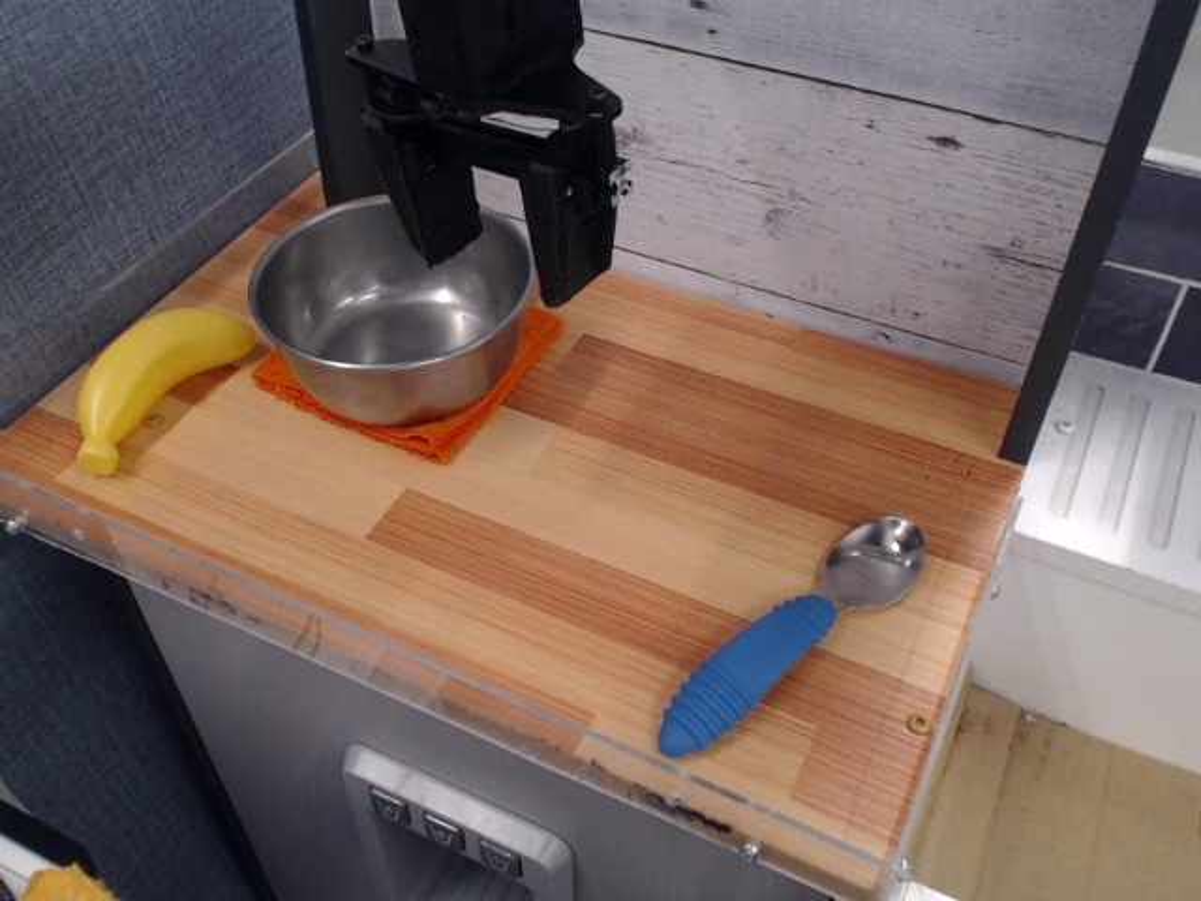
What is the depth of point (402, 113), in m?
0.352
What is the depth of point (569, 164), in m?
0.314
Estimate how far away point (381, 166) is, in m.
0.359
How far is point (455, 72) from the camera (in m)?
0.315
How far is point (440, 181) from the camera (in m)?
0.368
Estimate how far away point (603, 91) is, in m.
0.309
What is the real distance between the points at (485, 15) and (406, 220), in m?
0.084
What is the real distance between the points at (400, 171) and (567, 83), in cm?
6.7
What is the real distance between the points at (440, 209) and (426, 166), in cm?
1.6
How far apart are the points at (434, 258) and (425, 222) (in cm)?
1.4
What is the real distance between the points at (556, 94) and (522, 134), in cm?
2.7
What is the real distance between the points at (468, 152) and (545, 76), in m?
0.036
